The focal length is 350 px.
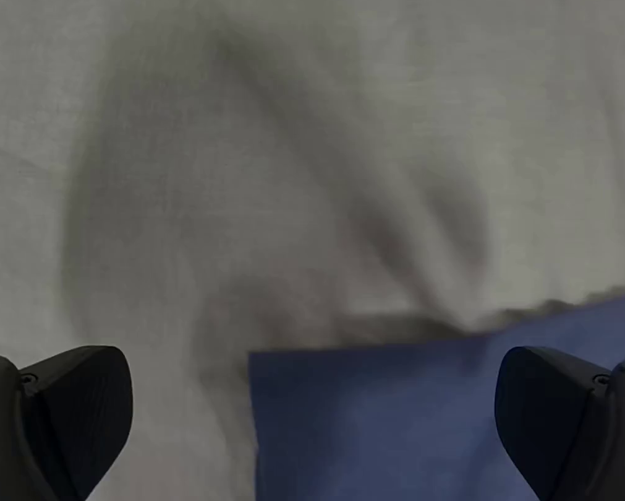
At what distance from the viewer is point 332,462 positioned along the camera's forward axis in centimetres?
12.0

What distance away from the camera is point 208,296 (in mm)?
118

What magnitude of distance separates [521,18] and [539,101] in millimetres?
55

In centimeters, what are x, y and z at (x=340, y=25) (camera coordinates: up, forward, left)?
(9.5, 12.8, -1.2)

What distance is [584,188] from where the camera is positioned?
0.464ft

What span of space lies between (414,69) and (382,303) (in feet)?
0.318

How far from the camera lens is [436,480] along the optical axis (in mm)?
126

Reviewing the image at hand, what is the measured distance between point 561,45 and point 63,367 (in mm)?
262

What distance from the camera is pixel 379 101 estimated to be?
0.128 metres

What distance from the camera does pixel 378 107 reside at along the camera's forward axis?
128 millimetres

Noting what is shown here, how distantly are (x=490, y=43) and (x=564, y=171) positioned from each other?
0.073 meters

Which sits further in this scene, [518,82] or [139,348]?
[518,82]

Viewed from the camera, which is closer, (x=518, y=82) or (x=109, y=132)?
(x=109, y=132)

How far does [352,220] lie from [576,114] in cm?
14.1

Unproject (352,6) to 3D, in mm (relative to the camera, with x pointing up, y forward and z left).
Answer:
(107, 130, -19)

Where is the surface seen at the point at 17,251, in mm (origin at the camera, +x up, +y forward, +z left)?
(-7, 109, 116)

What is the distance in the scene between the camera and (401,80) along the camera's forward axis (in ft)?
0.428

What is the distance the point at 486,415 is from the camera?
0.127 meters

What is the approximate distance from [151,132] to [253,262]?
61 millimetres

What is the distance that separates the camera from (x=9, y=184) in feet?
0.355
